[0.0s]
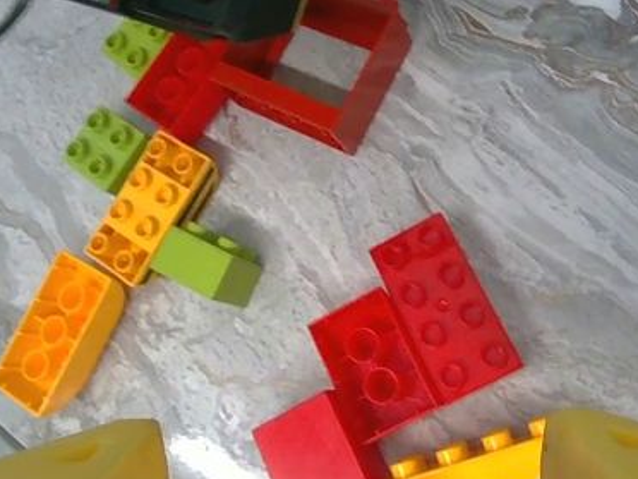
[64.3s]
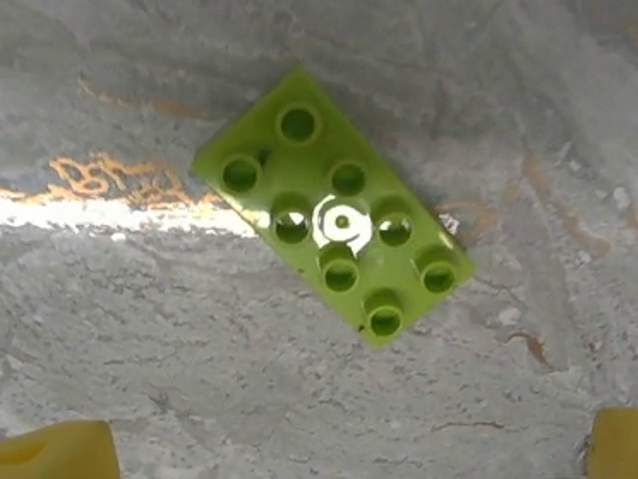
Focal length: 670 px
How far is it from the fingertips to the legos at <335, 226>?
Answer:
The separation between the fingertips and the legos at <335, 226> measures 6.2 centimetres.
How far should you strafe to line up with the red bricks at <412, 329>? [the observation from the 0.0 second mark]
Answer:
Taken left-right from the claw, the red bricks at <412, 329> is located 2.4 centimetres right.
